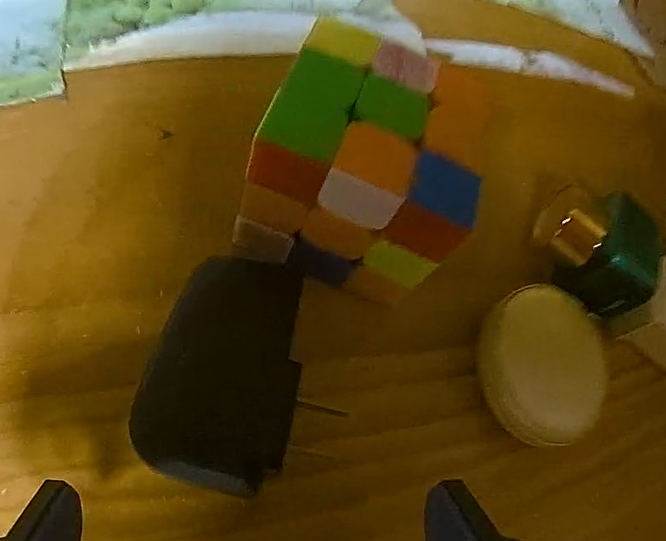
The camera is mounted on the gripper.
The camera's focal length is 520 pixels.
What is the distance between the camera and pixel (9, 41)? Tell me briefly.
About 16.9cm.

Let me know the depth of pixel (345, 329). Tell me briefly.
Around 15.9cm.

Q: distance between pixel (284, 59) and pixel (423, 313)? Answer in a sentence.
That's roughly 11.3cm.

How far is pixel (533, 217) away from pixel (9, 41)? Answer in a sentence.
That's roughly 22.3cm.

